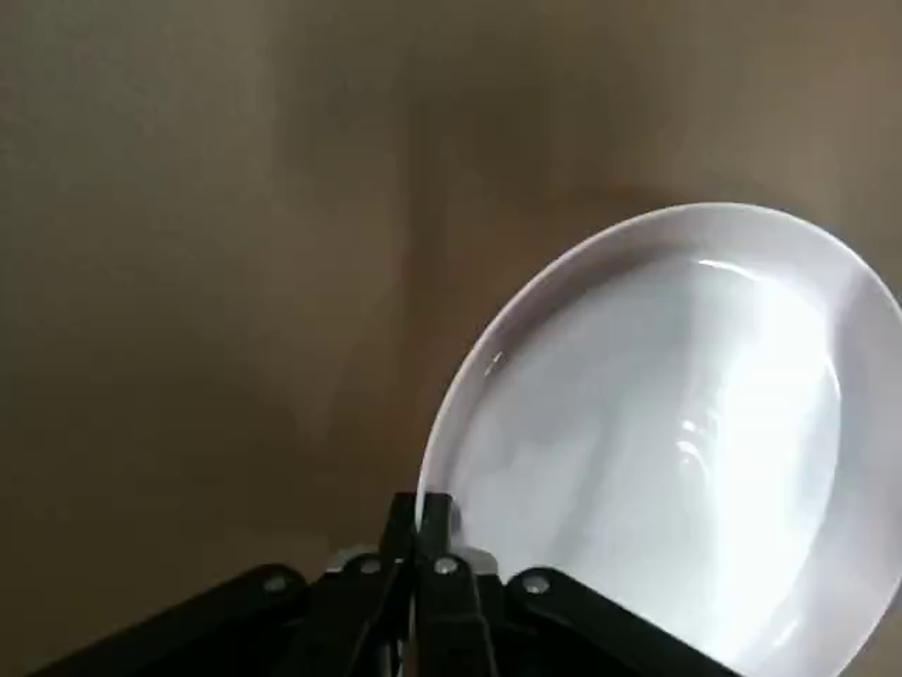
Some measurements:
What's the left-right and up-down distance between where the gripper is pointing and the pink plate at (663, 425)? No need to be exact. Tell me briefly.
Translate 7 cm to the right and 2 cm up.
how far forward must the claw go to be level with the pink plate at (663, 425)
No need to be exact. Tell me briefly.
2 cm from the fingertips.
